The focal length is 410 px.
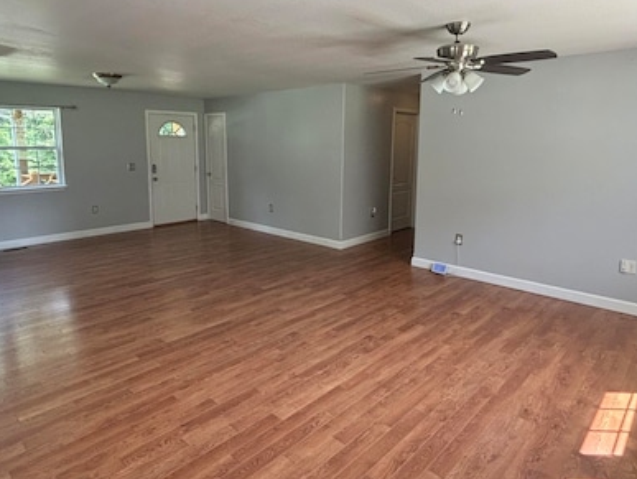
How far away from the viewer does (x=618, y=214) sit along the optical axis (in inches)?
150

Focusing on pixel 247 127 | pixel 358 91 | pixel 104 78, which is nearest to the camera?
pixel 104 78

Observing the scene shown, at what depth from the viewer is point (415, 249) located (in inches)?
205

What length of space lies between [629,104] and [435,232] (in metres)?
2.22

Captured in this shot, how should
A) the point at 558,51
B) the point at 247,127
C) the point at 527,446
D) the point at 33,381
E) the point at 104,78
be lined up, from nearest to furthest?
the point at 527,446
the point at 33,381
the point at 558,51
the point at 104,78
the point at 247,127

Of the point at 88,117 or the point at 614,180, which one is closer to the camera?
the point at 614,180

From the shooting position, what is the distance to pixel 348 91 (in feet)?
18.4

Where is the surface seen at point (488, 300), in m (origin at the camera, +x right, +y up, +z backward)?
(1.66, -0.57, -4.21)

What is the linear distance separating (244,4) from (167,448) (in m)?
2.48

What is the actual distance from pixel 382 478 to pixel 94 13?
3.10m

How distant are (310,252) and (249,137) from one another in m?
2.46

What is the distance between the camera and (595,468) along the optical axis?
7.04 feet

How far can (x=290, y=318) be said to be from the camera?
3.75 m

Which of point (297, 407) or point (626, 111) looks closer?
point (297, 407)

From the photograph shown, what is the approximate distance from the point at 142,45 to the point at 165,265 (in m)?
2.78

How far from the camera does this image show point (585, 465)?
2.17 metres

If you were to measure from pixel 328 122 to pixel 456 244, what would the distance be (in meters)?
2.45

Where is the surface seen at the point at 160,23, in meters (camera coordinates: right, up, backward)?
(-1.10, 1.50, -2.71)

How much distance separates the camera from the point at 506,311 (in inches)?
155

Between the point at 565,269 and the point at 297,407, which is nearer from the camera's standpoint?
the point at 297,407

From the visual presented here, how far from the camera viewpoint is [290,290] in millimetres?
4445

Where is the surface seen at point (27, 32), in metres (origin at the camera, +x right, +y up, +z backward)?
(-2.17, 1.55, -2.89)

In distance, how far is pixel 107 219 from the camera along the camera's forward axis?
6800 mm
